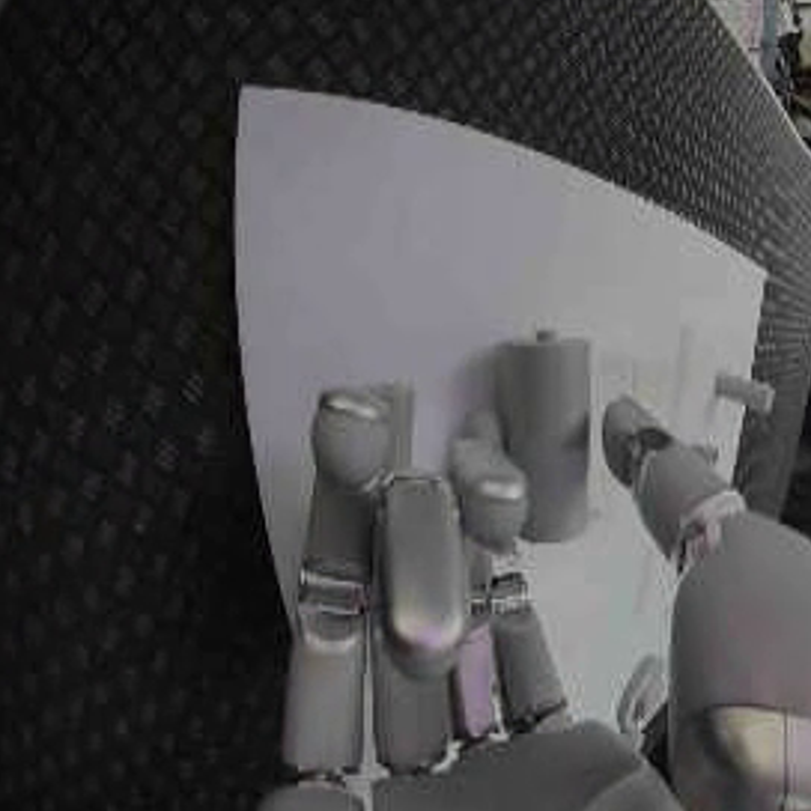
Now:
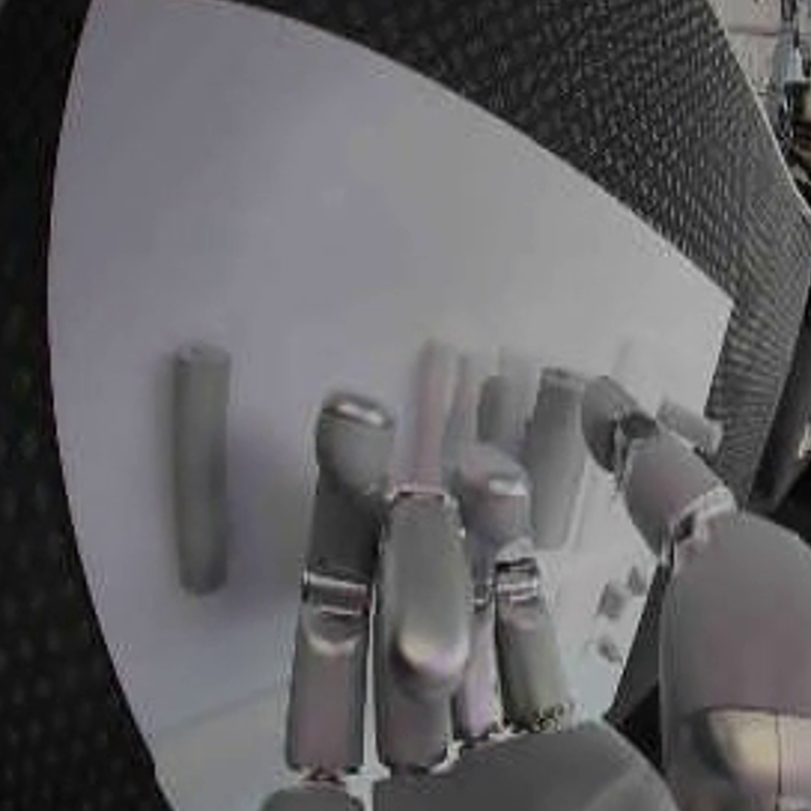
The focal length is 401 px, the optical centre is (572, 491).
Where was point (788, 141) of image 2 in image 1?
[789, 94]
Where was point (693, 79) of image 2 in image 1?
[701, 75]
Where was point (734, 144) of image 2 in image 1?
[741, 118]
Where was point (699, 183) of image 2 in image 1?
[712, 162]
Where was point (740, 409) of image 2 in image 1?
[781, 369]
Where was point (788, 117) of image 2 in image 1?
[786, 70]
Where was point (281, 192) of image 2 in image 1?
[399, 245]
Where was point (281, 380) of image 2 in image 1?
[412, 400]
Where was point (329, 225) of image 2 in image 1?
[439, 267]
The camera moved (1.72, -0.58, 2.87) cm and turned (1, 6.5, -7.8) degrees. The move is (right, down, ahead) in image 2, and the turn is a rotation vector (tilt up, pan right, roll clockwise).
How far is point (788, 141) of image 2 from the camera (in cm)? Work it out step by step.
In image 1: (789, 94)
Lens distortion: too large to triangulate
Depth: about 97.7 cm
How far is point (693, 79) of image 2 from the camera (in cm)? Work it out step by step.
In image 1: (701, 75)
Lens distortion: too large to triangulate
Depth: about 18.1 cm
